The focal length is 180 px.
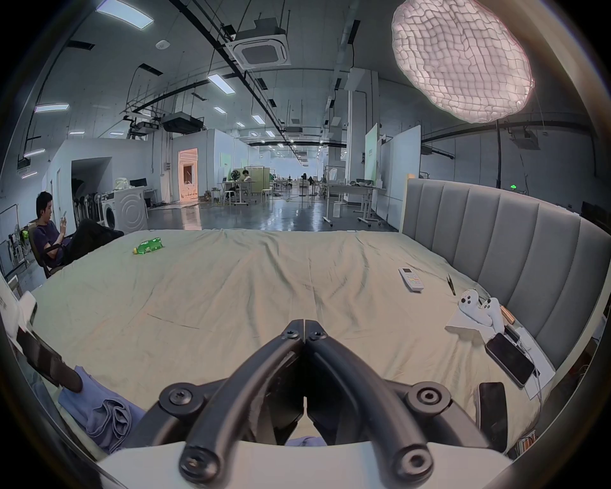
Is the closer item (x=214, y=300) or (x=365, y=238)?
(x=214, y=300)

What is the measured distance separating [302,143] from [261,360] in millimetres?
7572

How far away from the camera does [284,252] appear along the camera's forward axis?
2.392 feet

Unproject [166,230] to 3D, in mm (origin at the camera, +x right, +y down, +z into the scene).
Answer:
(-970, -99, 1014)

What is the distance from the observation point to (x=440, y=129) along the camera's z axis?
212.79 inches

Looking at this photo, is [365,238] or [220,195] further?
[220,195]

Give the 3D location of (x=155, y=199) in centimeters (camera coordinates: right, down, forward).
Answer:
(-588.5, -177.7, 533.6)

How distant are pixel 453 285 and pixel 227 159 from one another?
788.4cm

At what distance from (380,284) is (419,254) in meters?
0.361

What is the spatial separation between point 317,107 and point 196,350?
8488mm

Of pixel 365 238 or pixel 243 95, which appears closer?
pixel 365 238

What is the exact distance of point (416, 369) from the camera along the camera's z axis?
0.236 m

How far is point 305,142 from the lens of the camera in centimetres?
646.3

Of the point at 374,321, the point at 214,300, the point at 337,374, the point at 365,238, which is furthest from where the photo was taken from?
the point at 365,238

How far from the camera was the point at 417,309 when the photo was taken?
393 mm

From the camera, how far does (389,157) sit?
3167 mm

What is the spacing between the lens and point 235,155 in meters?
6.523

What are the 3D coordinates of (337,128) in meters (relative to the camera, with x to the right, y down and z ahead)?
(1.275, -4.727, 6.287)

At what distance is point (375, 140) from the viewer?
3.287 meters

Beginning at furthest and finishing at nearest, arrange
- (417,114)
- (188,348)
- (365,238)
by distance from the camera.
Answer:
(417,114) → (365,238) → (188,348)

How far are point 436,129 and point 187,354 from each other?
967.6 cm

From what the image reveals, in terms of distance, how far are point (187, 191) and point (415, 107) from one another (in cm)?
1002.6

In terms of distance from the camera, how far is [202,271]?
0.544m
